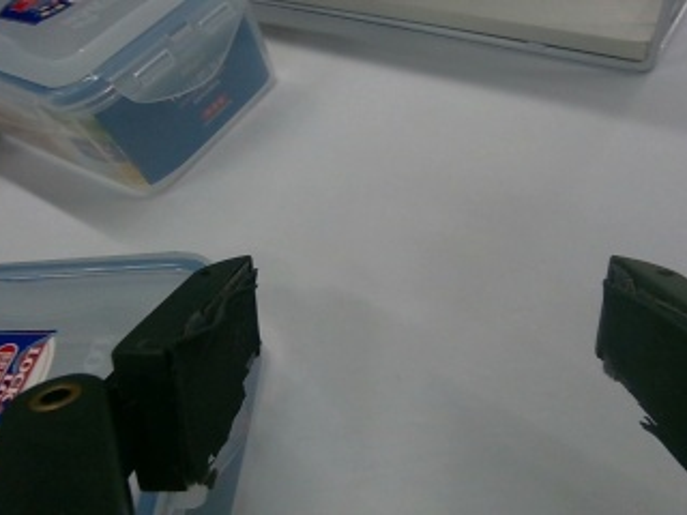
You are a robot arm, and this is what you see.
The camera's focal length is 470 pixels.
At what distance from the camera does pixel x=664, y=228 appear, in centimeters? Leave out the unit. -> 16.8
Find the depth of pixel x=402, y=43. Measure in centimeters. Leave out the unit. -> 28.3
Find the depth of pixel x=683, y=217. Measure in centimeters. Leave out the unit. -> 16.9
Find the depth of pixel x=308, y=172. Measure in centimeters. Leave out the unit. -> 23.8
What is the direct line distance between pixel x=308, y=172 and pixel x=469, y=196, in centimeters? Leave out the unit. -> 8.2
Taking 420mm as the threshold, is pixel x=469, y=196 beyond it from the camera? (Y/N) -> N
